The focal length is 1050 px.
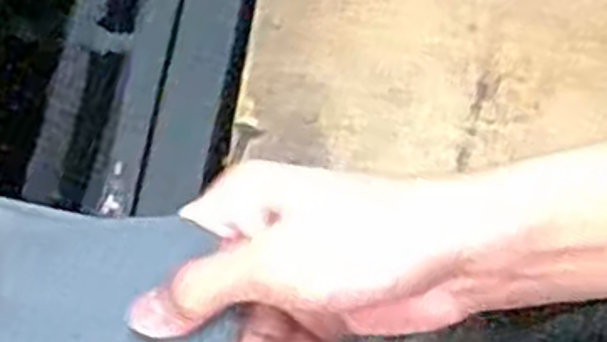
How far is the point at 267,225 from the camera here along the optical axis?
1.281ft

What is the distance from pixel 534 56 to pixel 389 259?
0.646 metres

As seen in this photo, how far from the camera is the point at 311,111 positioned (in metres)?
0.967

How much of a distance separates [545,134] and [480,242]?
23.64 inches

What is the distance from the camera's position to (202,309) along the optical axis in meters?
0.387

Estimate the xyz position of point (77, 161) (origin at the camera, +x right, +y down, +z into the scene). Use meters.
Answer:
(-0.188, -0.008, 0.874)

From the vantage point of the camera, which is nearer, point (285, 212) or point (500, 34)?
point (285, 212)

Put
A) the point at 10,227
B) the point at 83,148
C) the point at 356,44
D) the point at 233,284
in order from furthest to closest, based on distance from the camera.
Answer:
1. the point at 356,44
2. the point at 83,148
3. the point at 10,227
4. the point at 233,284

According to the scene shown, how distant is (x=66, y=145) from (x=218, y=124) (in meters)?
0.143

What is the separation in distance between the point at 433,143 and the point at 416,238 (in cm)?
58.6

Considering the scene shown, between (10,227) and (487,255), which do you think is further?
(10,227)

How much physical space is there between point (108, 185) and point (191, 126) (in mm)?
98

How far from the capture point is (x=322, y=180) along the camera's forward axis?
40.0 cm

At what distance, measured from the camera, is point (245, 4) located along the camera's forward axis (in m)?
0.948

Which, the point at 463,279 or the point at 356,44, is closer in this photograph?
the point at 463,279

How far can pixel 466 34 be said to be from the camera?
98.4cm

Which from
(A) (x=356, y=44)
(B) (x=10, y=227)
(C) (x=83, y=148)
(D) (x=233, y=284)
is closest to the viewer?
(D) (x=233, y=284)

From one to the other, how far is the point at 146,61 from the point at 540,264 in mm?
584

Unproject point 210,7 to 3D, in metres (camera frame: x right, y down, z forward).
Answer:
(-0.083, -0.146, 0.934)

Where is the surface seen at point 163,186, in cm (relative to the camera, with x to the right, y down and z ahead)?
(-12.1, 1.4, 91.0)

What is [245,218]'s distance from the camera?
0.400 metres

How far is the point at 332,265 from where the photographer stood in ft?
1.238

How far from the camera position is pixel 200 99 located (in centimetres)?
93.8
